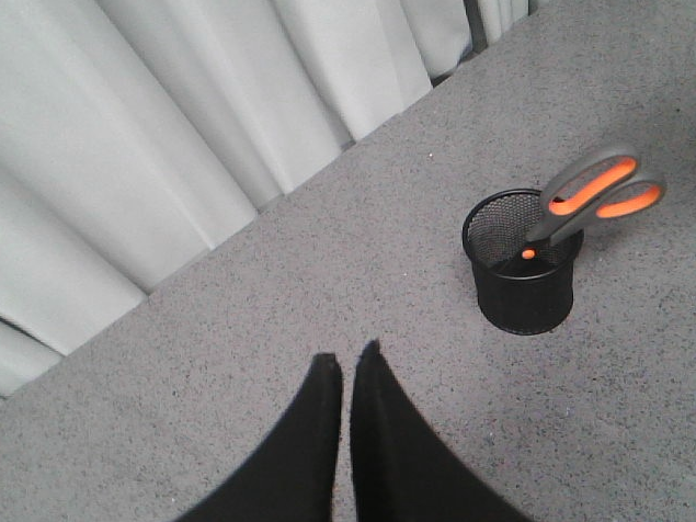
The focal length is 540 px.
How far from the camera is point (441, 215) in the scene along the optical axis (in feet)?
1.888

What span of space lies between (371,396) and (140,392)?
51.3 cm

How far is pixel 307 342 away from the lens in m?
0.530

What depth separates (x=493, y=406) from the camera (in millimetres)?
448

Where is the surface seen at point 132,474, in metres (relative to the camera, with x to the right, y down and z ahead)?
(-0.195, 0.192, 0.501)

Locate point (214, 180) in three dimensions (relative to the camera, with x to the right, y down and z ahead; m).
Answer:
(-0.144, -0.087, 0.581)

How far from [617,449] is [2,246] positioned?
20.93 inches

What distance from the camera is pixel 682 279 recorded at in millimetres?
465

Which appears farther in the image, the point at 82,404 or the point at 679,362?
the point at 82,404

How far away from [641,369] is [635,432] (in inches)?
2.03

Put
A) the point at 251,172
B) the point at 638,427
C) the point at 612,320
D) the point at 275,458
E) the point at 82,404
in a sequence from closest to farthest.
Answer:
the point at 275,458, the point at 638,427, the point at 612,320, the point at 82,404, the point at 251,172

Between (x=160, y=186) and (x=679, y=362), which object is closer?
(x=679, y=362)

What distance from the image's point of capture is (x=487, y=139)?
619 millimetres

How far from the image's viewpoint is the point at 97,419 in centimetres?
54.6

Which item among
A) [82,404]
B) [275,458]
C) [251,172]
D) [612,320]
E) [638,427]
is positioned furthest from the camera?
[251,172]

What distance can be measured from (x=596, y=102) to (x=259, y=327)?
1.470 feet

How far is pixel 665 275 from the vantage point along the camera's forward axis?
47.0 centimetres

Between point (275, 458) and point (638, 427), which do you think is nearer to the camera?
point (275, 458)

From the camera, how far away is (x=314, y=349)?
0.524m

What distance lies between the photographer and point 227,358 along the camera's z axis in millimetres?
545

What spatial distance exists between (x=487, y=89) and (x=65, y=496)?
2.063 feet

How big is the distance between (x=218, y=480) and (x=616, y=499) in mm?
312

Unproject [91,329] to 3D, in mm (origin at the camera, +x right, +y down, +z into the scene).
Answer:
(-281, 75, 601)
